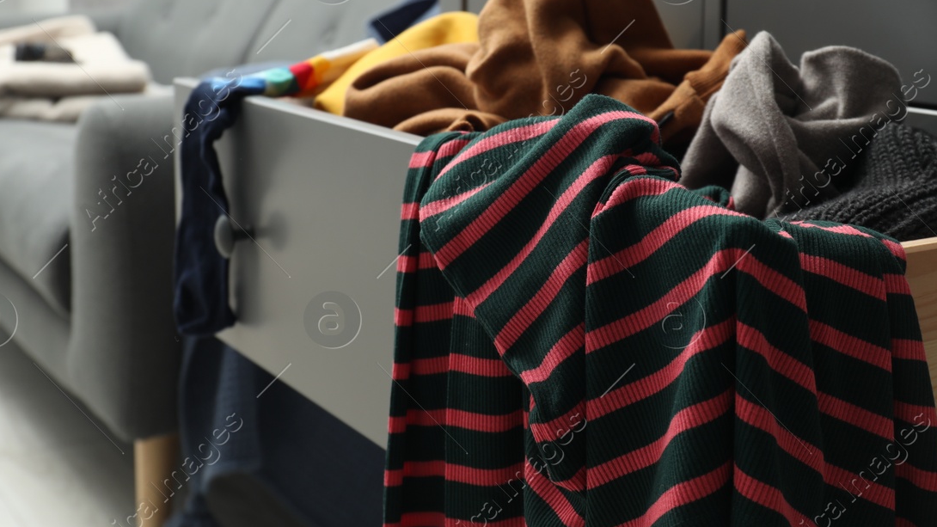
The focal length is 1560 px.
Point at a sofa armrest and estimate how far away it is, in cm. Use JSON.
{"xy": [124, 265], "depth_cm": 215.3}
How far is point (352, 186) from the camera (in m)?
1.495
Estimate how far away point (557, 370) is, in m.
1.197
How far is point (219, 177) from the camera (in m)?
1.707
